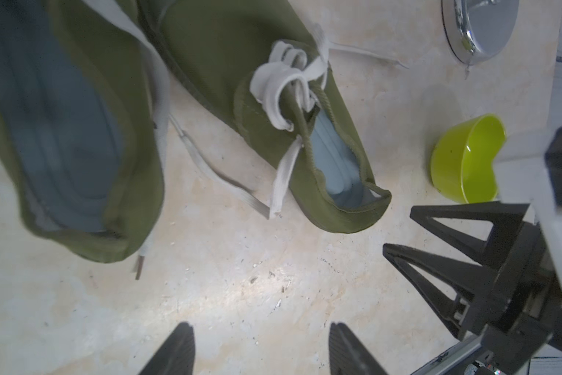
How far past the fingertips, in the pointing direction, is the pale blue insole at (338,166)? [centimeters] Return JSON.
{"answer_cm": 13.7}
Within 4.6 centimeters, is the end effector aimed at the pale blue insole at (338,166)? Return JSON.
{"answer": false}
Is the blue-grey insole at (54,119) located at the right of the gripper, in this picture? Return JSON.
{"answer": false}
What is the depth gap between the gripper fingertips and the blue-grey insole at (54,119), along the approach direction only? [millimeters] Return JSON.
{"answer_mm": 84}
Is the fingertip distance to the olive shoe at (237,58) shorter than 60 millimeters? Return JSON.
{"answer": false}
